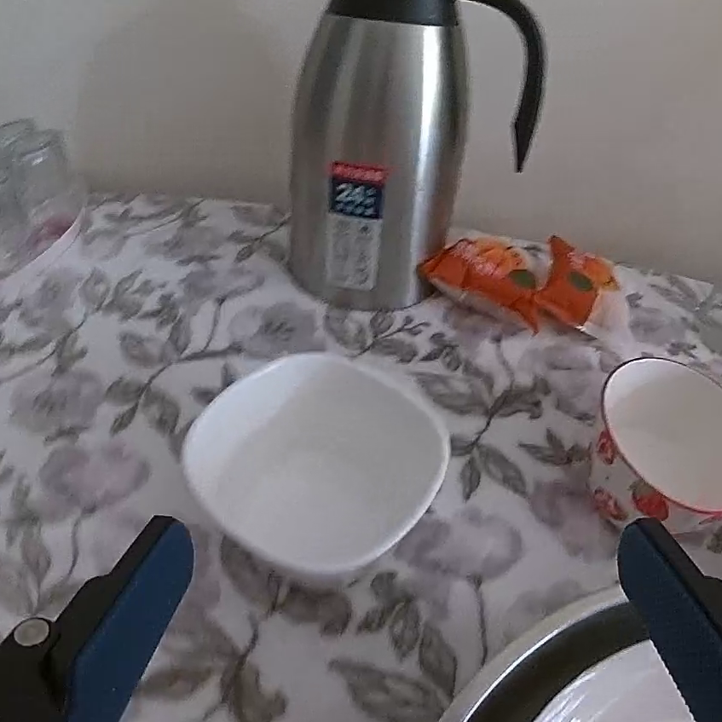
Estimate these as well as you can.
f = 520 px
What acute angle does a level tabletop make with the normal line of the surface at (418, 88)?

13 degrees

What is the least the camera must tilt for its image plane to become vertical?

44 degrees

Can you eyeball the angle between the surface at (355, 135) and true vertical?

18 degrees

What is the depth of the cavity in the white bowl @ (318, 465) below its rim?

2.2 inches

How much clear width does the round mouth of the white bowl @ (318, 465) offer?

4.1 inches

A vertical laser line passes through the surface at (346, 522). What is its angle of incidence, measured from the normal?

4 degrees

